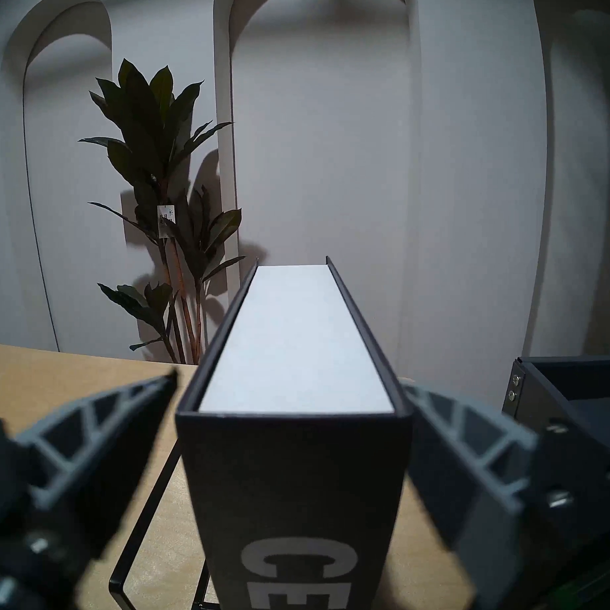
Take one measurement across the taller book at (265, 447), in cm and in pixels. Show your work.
Real size ≈ 4.5 cm
Edge pixels: (182, 457), (410, 430)
Size in the image = √((410 - 182)² + (457 - 430)²) = 230 px
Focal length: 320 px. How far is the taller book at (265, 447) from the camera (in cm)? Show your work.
Distance = focal length × real size / size in the image = 320 × 4.5 / 230 = 6.3 cm
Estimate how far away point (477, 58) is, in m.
1.025
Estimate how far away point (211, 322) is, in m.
1.508
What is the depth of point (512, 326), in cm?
125.0
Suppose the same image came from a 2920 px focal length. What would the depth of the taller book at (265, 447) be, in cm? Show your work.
Distance = focal length × real size / size in the image = 2920 × 4.5 / 230 = 57.1 cm
